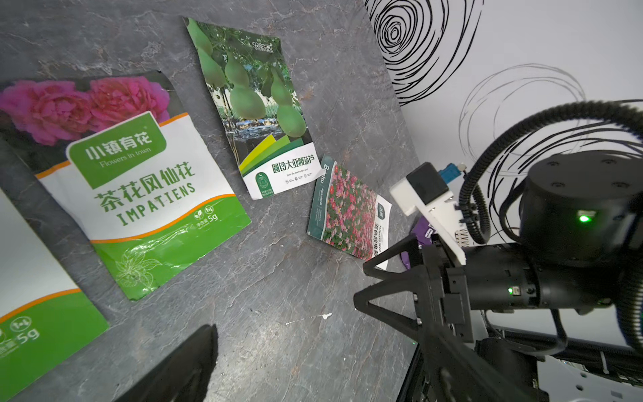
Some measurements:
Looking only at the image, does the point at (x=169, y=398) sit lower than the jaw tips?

yes

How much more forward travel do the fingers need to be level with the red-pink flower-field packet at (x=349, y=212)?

9.0 inches

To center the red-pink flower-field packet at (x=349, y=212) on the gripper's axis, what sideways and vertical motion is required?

right by 1.8 inches, down by 2.9 inches

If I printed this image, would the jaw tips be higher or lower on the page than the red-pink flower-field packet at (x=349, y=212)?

lower

